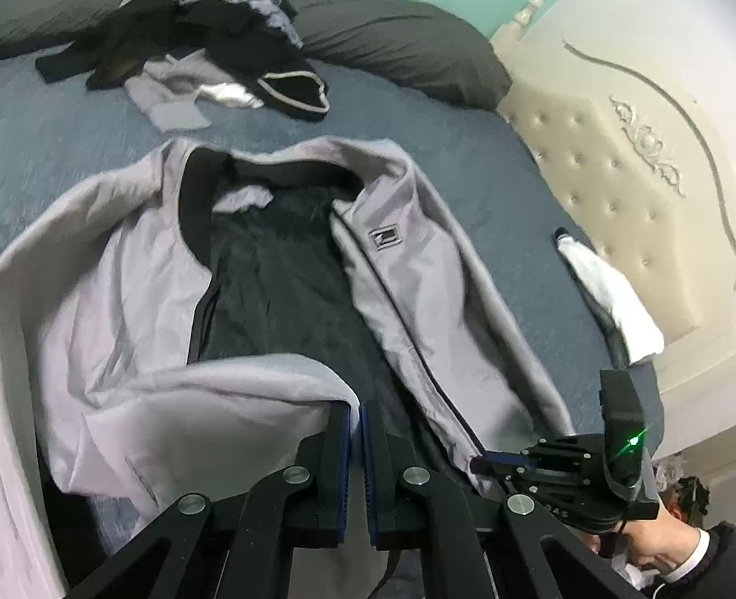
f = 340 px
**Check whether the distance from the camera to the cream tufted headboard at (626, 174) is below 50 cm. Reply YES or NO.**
NO.

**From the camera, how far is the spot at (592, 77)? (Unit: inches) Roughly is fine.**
30 in.

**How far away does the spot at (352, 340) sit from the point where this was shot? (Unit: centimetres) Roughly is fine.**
33 cm.

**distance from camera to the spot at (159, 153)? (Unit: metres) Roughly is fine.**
0.26 m.

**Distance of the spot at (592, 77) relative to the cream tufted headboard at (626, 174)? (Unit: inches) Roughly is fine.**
14 in.

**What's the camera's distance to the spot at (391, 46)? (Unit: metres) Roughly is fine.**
0.70 m.

